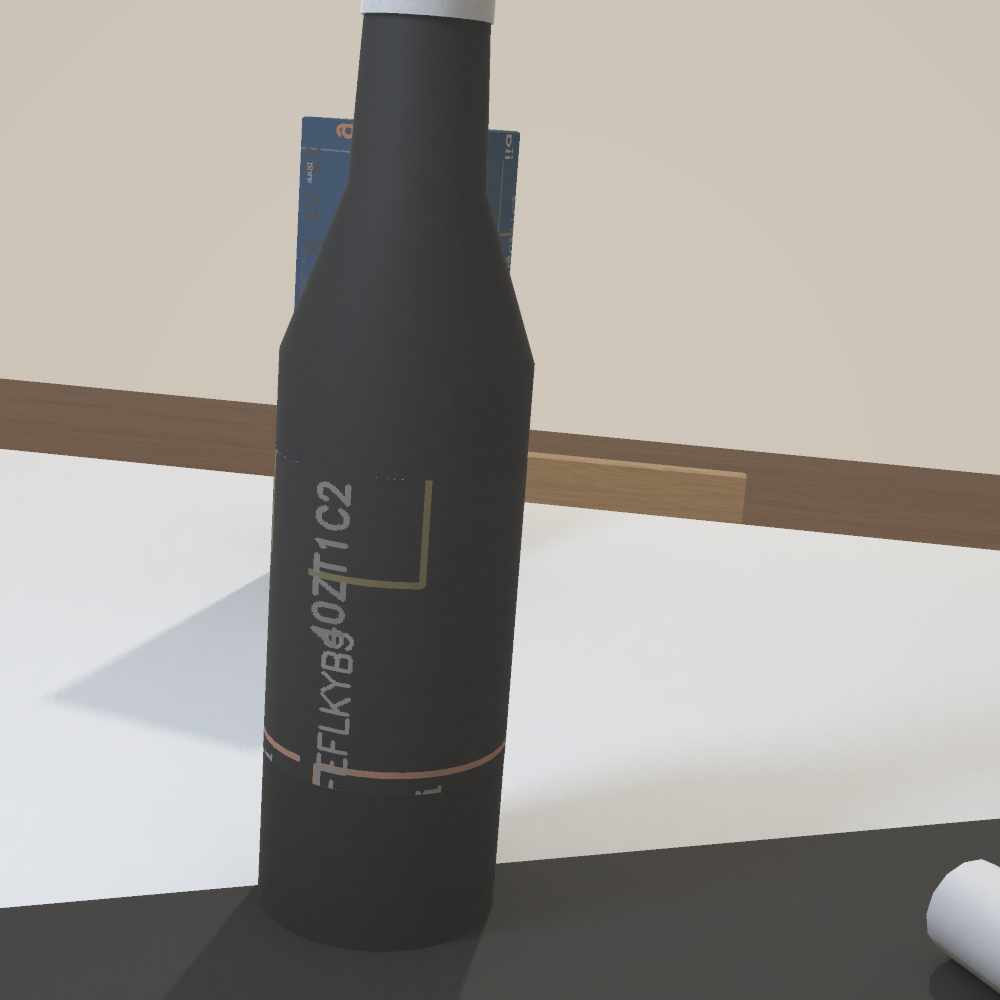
### Between the bottle @ (397, 514) and the point at (509, 807), which is at greater depth?
the point at (509, 807)

### Need to know the nearer one: the point at (389, 830) or the point at (595, 815).
the point at (389, 830)

### nearer the camera? the point at (508, 828) or the point at (394, 821)
the point at (394, 821)

### Let me know the depth of the point at (331, 423).
about 0.351 m

